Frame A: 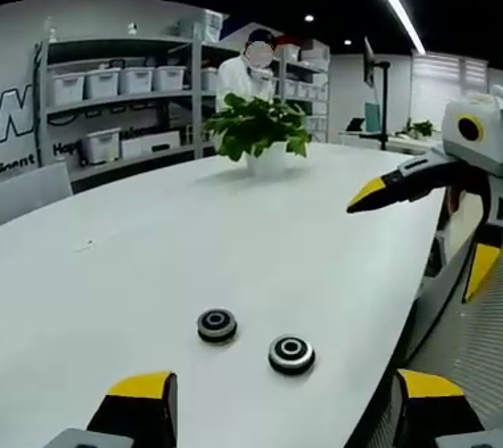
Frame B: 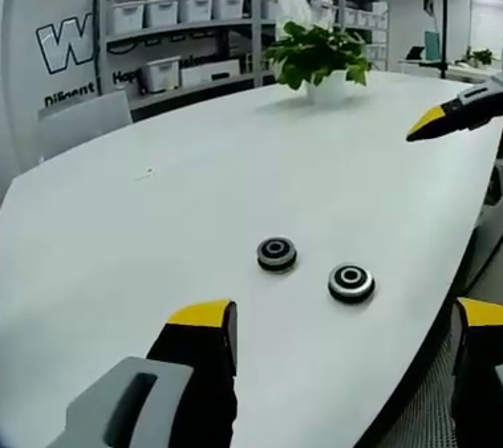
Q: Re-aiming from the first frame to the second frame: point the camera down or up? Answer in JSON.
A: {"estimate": "down"}
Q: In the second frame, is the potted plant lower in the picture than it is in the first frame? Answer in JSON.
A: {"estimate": "no"}
